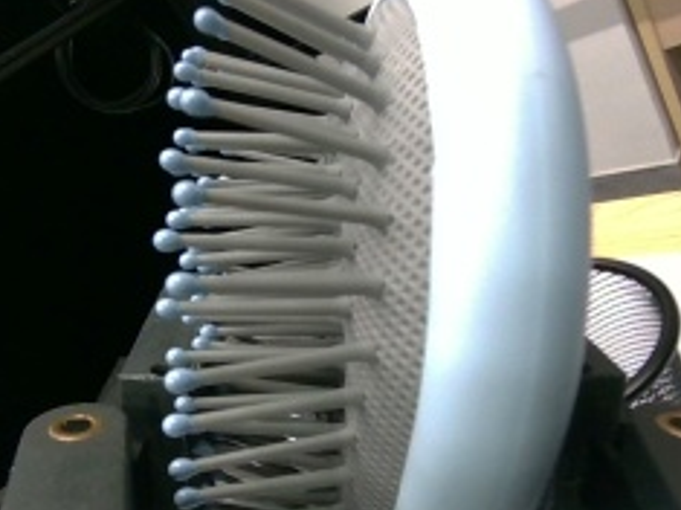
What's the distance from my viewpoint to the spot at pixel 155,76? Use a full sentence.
The spot at pixel 155,76 sits 1.45m from the camera.
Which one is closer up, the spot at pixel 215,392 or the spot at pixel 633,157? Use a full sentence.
Depth-wise, of the spot at pixel 215,392 and the spot at pixel 633,157, the nearer is the spot at pixel 215,392.
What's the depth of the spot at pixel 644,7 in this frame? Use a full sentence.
In this image, the depth of the spot at pixel 644,7 is roughly 1.28m.
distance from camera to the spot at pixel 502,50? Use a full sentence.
The estimated depth of the spot at pixel 502,50 from the camera is 0.06m.
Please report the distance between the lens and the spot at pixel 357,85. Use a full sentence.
The depth of the spot at pixel 357,85 is 0.08m.
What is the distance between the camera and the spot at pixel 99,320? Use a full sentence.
The distance between the camera and the spot at pixel 99,320 comes out to 1.34m.
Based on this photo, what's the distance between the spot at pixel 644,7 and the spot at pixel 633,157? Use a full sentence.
As the crow flies, the spot at pixel 644,7 to the spot at pixel 633,157 is 0.33m.
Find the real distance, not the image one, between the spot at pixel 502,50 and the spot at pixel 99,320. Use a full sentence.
The spot at pixel 502,50 and the spot at pixel 99,320 sit about 1.40m from each other.
